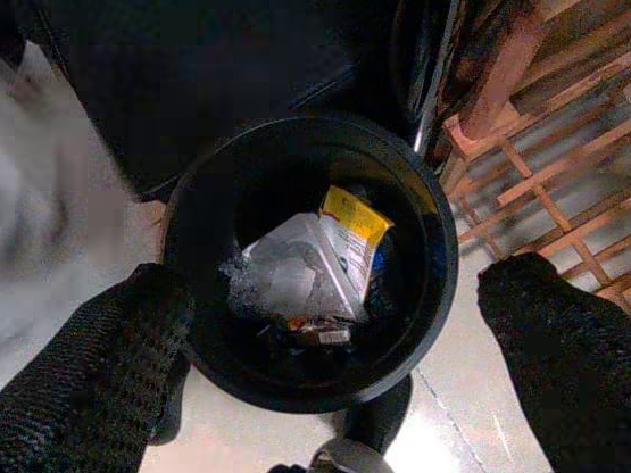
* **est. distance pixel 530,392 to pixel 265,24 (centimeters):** 43
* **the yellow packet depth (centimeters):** 49
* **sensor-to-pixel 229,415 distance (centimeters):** 62
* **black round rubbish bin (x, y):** 429,258
